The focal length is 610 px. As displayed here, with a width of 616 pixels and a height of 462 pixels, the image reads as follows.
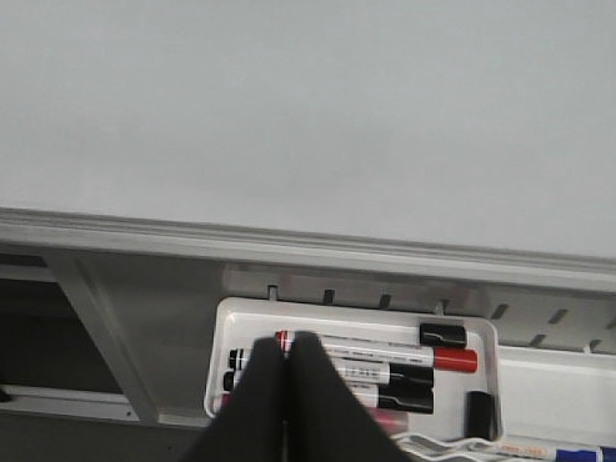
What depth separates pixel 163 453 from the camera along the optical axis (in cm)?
104.7

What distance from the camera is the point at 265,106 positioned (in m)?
0.283

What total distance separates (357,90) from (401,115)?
0.077 feet

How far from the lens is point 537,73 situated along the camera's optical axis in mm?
271

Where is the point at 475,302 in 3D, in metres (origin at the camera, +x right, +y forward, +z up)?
(0.114, 0.424, -0.049)

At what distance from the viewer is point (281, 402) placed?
0.293 feet

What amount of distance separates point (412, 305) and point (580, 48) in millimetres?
219

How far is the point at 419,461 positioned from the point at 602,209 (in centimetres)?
22.2

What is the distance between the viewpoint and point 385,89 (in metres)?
0.277

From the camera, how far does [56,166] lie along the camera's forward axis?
0.300 metres

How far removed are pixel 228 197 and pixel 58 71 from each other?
98 millimetres

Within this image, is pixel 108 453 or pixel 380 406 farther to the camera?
pixel 108 453

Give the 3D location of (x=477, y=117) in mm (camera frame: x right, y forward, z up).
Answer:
(78, 281, 52)

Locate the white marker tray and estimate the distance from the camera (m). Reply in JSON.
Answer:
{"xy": [567, 395], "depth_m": 0.470}

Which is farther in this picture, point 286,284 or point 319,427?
point 286,284

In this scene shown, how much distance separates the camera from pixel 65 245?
31.2cm

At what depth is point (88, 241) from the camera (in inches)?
12.27

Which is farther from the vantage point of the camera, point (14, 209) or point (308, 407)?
point (14, 209)
